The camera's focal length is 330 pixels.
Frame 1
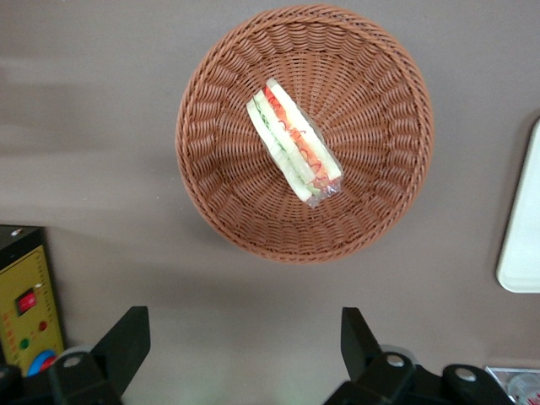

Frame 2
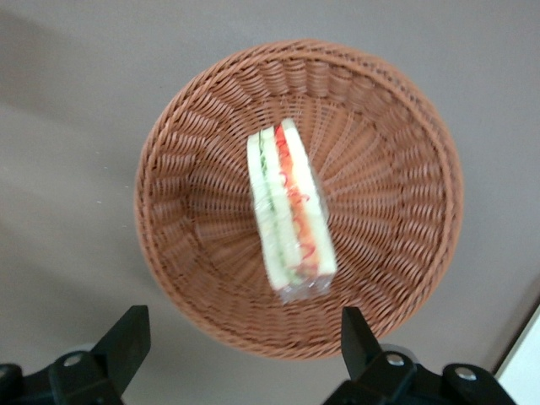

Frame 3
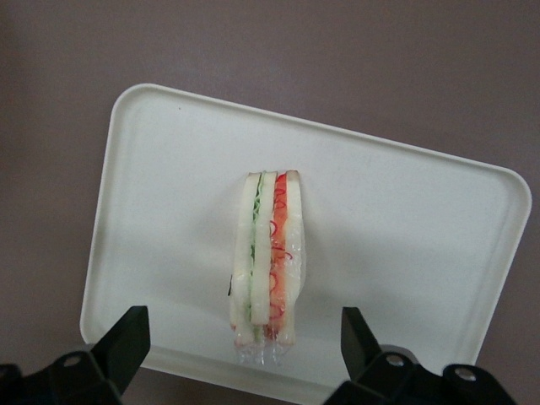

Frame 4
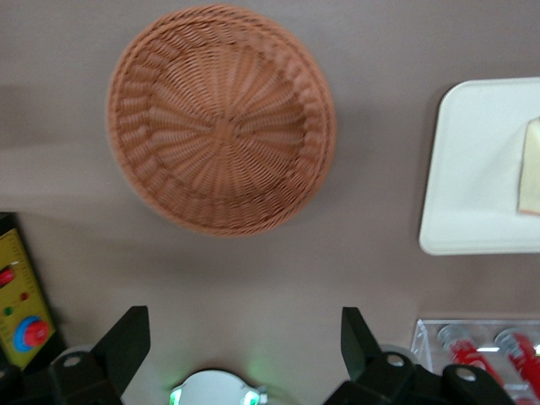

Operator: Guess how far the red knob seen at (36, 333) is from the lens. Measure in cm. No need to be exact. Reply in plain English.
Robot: Looking through the camera, the red knob seen at (36, 333) is about 56 cm away.
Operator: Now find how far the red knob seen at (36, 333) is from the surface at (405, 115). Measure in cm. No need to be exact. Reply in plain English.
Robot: The segment joining the surface at (405, 115) and the red knob seen at (36, 333) has a length of 69 cm.
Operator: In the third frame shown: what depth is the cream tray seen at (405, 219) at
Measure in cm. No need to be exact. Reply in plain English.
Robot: The distance between the camera and the cream tray seen at (405, 219) comes out to 30 cm.
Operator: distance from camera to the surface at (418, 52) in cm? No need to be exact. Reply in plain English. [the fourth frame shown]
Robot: Seen from the camera, the surface at (418, 52) lies at a depth of 42 cm.
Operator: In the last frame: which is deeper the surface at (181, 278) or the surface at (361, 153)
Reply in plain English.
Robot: Given the surface at (181, 278) and the surface at (361, 153), the farther one from the lens is the surface at (181, 278).
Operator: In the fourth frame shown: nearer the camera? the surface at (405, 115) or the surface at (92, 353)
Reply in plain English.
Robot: Out of the surface at (405, 115) and the surface at (92, 353), closest to the camera is the surface at (92, 353).
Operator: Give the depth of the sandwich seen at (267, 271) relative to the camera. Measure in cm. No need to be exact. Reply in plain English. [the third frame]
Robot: The camera sees the sandwich seen at (267, 271) at a depth of 23 cm.
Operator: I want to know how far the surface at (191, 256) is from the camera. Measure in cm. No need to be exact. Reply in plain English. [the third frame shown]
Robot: From where the picture was taken, the surface at (191, 256) is about 31 cm away.
